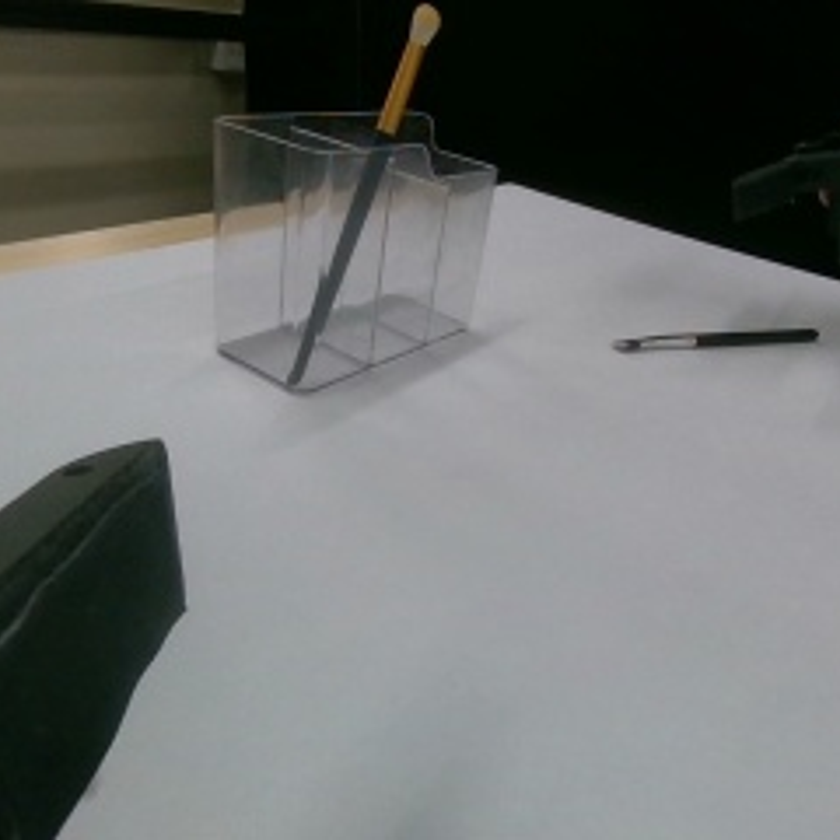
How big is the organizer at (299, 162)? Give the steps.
Physical span ≈ 12.5 cm
Edges: (355, 113), (355, 372)
Span in pixels = 372 - 113 = 259 px
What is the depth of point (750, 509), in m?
0.30
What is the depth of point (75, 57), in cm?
145.1
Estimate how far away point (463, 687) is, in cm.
20.2
